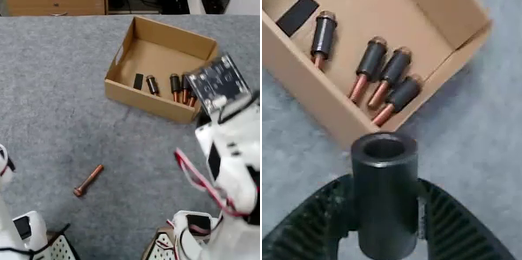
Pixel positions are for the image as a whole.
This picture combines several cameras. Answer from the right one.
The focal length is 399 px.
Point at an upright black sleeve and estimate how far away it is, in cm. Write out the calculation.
Position in the image: (387, 193)
Opposite edges: (353, 196), (421, 196)
Size in the image = 421 - 353 = 68 px
Actual size ≈ 2.2 cm
Depth = focal length × actual size / size in the image = 399 × 2.2 / 68 = 12.9 cm
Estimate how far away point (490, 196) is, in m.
0.427
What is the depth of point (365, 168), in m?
0.117
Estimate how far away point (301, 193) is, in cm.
34.3
